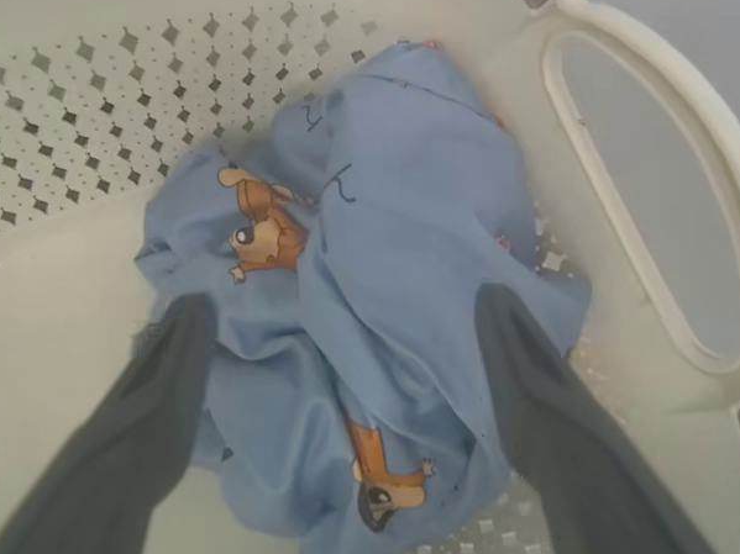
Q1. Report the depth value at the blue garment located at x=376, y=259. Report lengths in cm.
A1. Around 16.1 cm.

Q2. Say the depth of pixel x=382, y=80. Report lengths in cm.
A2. 16.8 cm, roughly.

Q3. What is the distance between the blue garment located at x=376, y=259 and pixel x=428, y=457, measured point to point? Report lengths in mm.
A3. The distance is about 61 mm.

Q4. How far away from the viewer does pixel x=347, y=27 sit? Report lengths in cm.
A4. It's about 18.0 cm away.

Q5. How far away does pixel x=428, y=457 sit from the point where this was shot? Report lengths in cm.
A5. Roughly 18.0 cm from the viewpoint.

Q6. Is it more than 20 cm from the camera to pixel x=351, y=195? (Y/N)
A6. N

